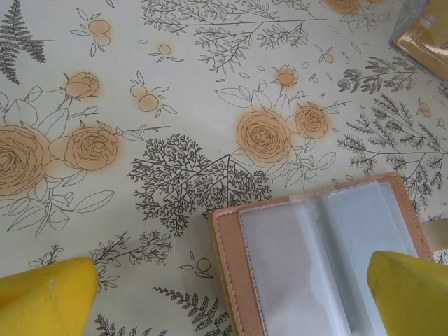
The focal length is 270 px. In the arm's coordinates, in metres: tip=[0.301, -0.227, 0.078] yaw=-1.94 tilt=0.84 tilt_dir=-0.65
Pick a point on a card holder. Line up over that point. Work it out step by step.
Card holder: at (295, 253)
Going straight down, the gripper lands at: (198, 267)
Error right in the image ≈ 0.054 m
Error up in the image ≈ 0.007 m
Image right, in the arm's axes = (cos(yaw), sin(yaw)) = (cos(-1.94), sin(-1.94)) = (-0.361, -0.933)
Image up, in the arm's axes = (-sin(yaw), cos(yaw)) = (0.933, -0.361)
Move = error right × image right + error up × image up = 0.054 × (-0.361, -0.933) + 0.007 × (0.933, -0.361) = (-0.013, -0.053) m
Target = tip + move = (0.301, -0.227) + (-0.013, -0.053) = (0.288, -0.280) m
Length of the move = √((-0.013)² + (-0.053)²) = 0.055 m
Lined up to begin with (within 0.02 m)? 0.055 ≥ 0.02, so no
